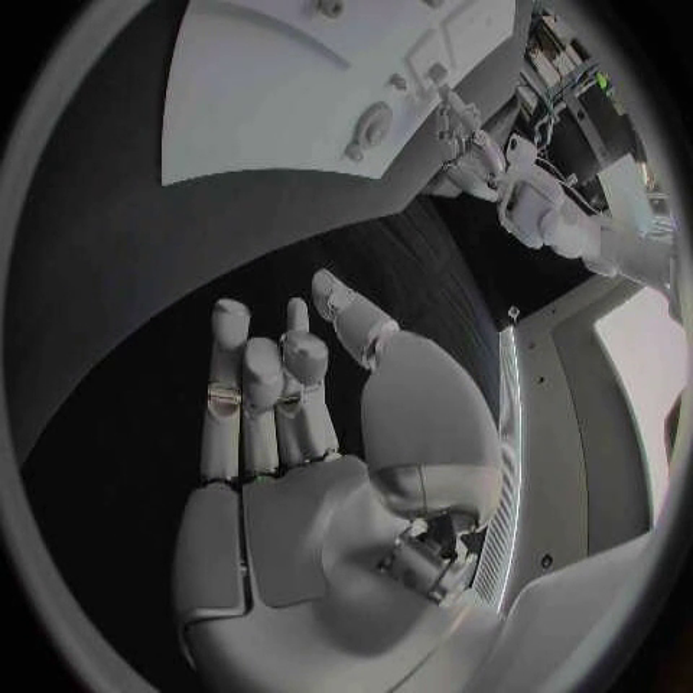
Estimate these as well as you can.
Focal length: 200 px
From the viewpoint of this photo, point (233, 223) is 7.8 in away.
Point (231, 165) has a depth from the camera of 5.2 in.
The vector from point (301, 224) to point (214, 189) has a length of 7.7 in.
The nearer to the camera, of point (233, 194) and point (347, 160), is point (233, 194).
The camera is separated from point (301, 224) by 12.7 in.
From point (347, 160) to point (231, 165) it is 7.2 in.
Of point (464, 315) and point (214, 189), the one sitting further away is point (464, 315).
